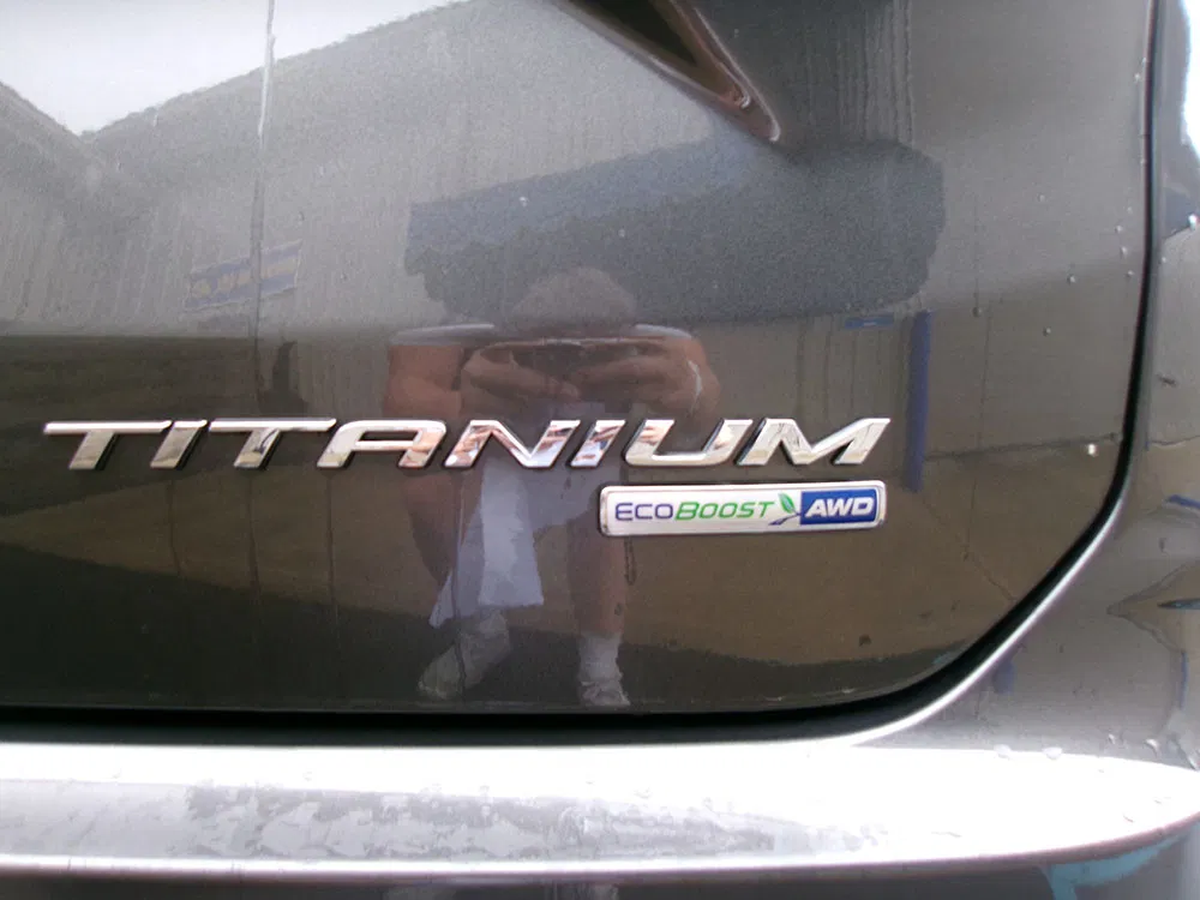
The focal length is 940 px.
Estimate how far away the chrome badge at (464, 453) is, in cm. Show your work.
Opposite edges: (42, 432), (887, 432)
Actual span ~ 30.3 cm
Span in pixels = 887 - 42 = 845 px
Depth = focal length * actual span / span in pixels = 940 * 30.3 / 845 = 33.7 cm
